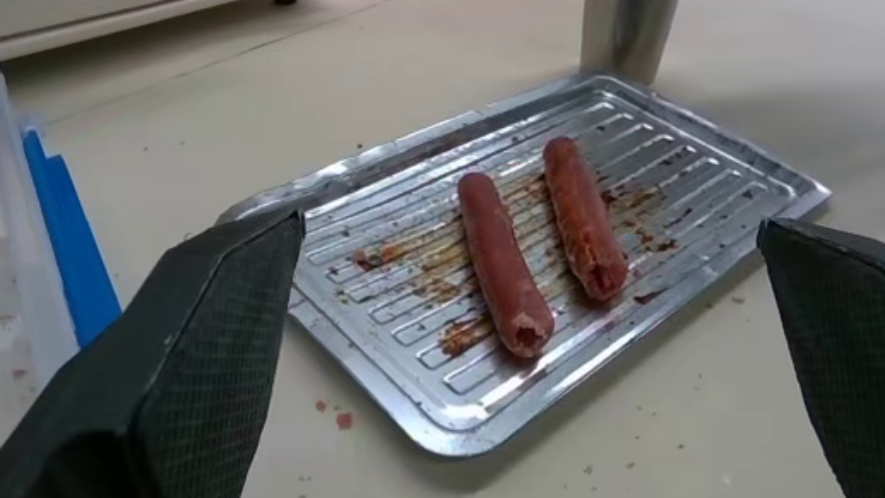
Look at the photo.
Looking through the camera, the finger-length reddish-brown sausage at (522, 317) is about 21.4 cm away.
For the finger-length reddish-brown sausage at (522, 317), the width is 1.7 cm.
